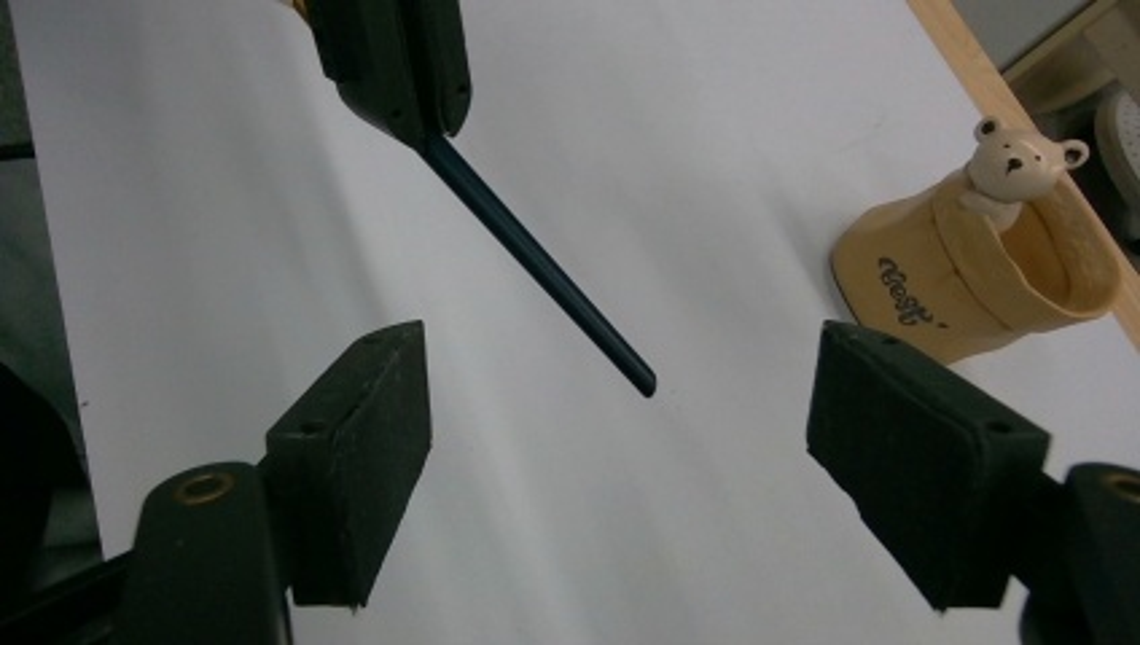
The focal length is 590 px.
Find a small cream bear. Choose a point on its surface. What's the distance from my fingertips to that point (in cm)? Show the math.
Where the fingertips would meet: pixel (614, 356), depth ≈ 11.2 cm
Small cream bear: pixel (1020, 162), depth ≈ 20.6 cm
Forward = object depth - fingertip depth = 20.6 - 11.2 = 9.4 cm
Right of the fingertips ≈ 15.1 cm
Down from the fingertips ≈ -6.3 cm
Distance = sqrt(forward^2 + right^2 + down^2) = sqrt(9.4^2 + 15.1^2 + (-6.3)^2) = 18.9 cm
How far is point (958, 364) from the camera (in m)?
0.297
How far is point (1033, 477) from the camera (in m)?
0.066
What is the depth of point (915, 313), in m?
0.253
